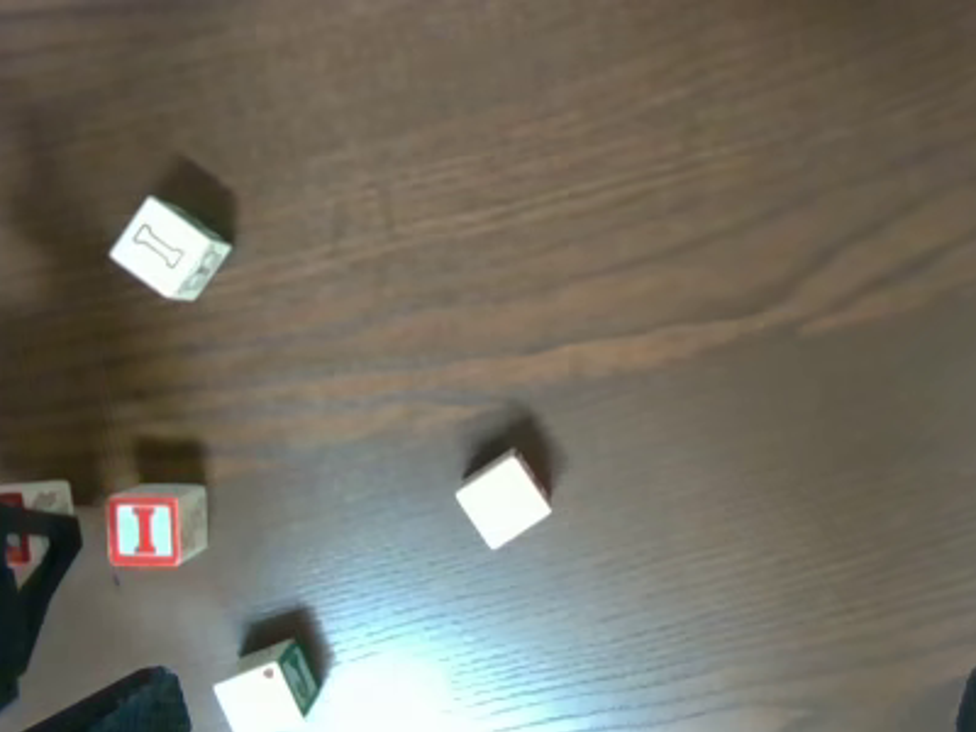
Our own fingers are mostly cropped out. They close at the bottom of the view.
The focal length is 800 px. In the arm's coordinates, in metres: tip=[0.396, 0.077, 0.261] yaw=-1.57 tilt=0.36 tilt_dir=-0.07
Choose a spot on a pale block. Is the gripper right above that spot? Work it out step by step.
Pale block: at (501, 496)
Spot straight below the gripper: (548, 471)
Error right in the picture ≈ -0.019 m
Error up in the picture ≈ -0.007 m
Picture right, in the arm's axes = (cos(yaw), sin(yaw)) = (cos(-1.57), sin(-1.57)) = (0.001, -1.000)
Picture up, in the arm's axes = (-sin(yaw), cos(yaw)) = (1.000, 0.001)
Move = error right × picture right + error up × picture up = -0.019 × (0.001, -1.000) + (-0.007) × (1.000, 0.001) = (-0.007, 0.019) m
New position = tip + move = (0.396, 0.077) + (-0.007, 0.019) = (0.389, 0.096) m
Length of the move = √((-0.007)² + 0.019²) = 0.02025 m
Lined up (within 0.02 m)? 0.02025 ≥ 0.02, so no
